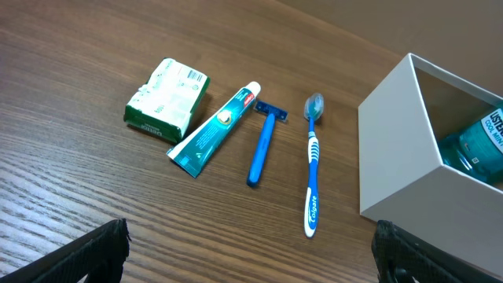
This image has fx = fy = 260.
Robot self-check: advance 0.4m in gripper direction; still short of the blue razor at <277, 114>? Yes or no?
No.
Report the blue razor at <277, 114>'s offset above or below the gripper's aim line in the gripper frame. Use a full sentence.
The up/down move of the end effector in its own frame that lines it up with the blue razor at <277, 114> is 0.034m down.
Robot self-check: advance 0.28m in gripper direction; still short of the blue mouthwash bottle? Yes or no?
No.
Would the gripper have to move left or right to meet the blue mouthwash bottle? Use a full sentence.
Horizontally, the blue mouthwash bottle is offset from the gripper to the right.
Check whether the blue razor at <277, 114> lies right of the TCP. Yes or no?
Yes.
